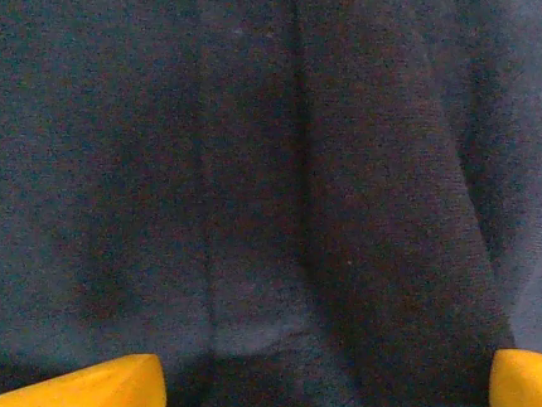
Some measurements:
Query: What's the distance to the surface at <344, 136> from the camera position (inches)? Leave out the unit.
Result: 4.1
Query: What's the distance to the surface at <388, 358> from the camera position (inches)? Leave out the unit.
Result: 4.3
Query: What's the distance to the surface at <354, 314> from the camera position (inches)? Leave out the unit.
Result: 4.4
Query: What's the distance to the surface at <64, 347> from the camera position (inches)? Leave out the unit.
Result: 4.1
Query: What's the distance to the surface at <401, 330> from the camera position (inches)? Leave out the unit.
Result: 4.2
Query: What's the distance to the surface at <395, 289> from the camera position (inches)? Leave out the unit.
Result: 4.1
